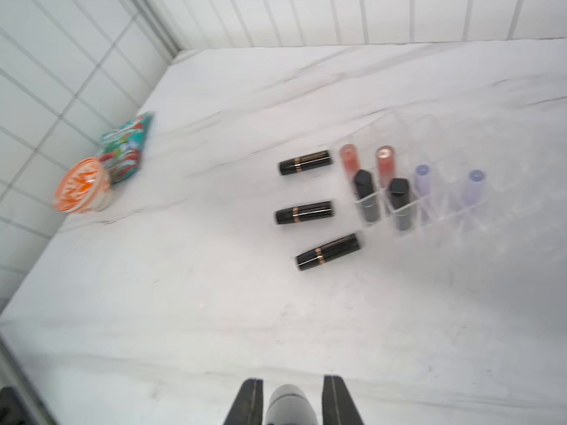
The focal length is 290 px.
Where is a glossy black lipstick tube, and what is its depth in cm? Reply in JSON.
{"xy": [327, 252], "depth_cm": 34.6}
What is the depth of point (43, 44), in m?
0.559
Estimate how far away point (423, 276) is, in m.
0.311
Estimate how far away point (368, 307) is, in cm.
31.8
